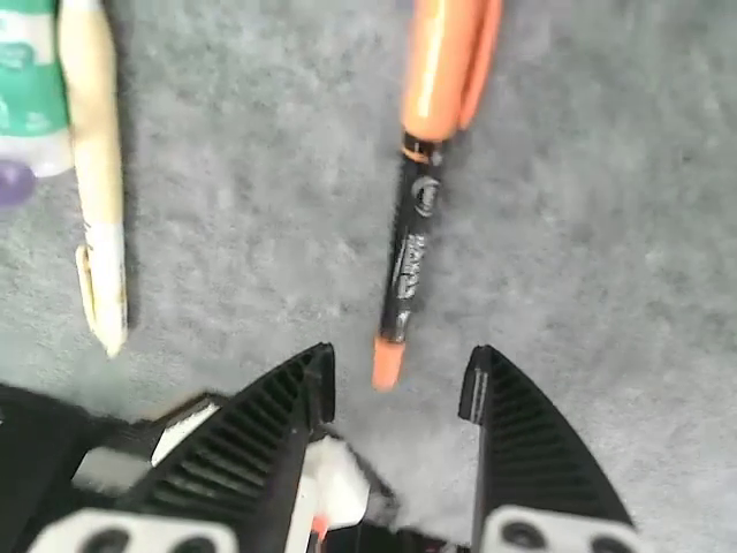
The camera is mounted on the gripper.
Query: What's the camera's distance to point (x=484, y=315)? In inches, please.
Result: 6.8 in
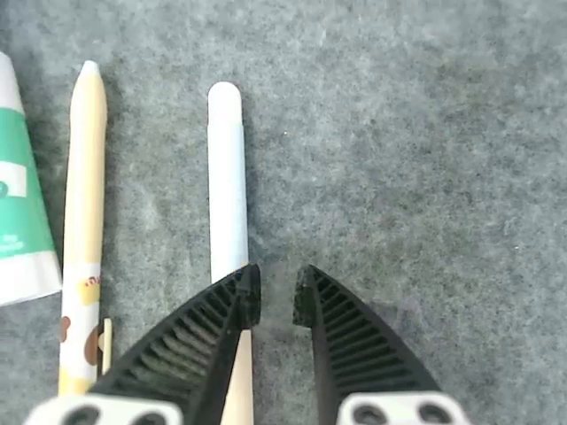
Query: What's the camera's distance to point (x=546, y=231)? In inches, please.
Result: 5.7 in
